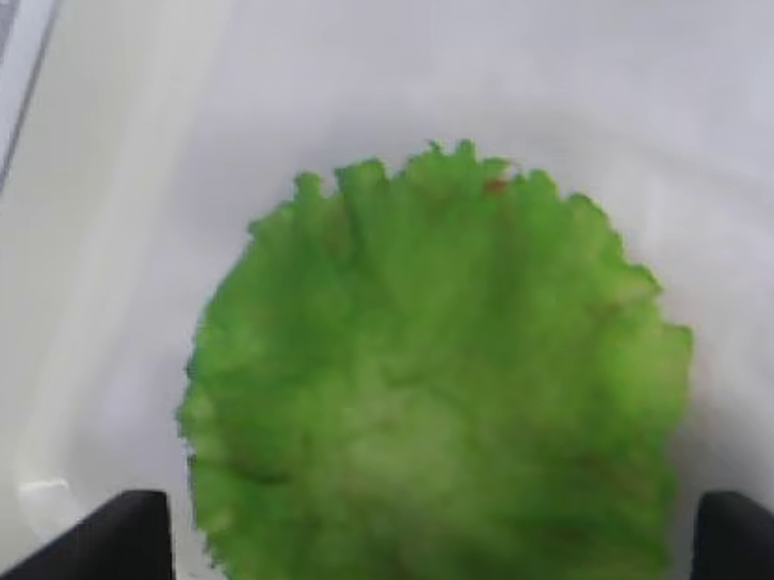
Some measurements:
Say the depth of the lettuce at [436, 436].
Around 18.0 cm.
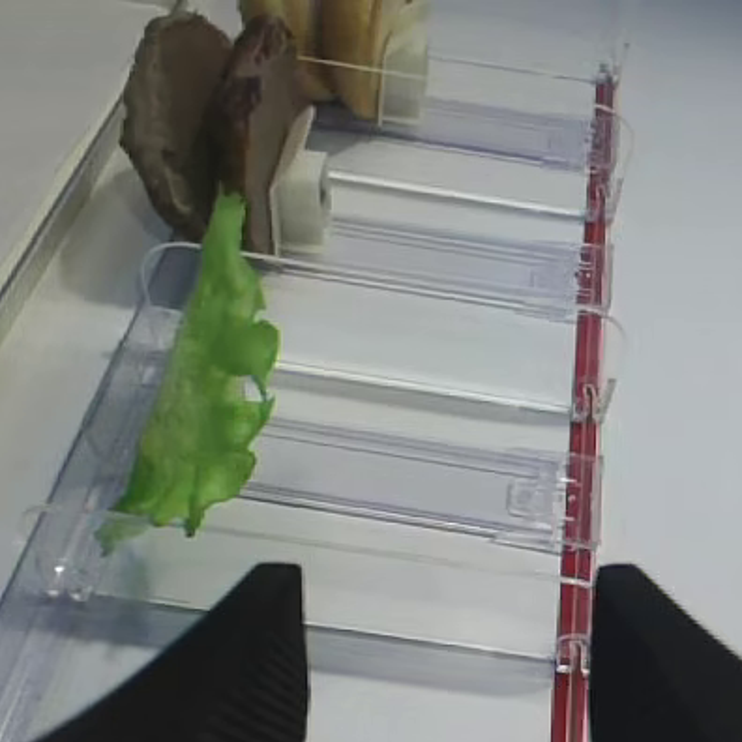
Say the depth of the red strip at [579, 469].
Around 34.7 cm.
